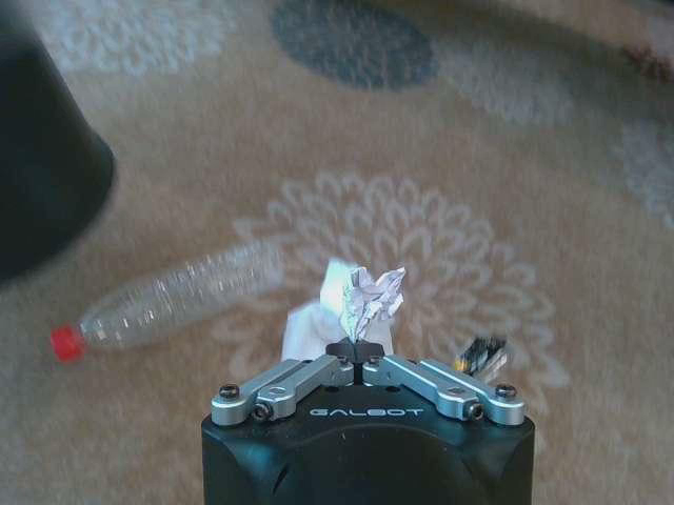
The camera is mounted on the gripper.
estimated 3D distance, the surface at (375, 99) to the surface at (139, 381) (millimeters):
618
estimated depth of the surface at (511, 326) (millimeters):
541
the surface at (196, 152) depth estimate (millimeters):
603
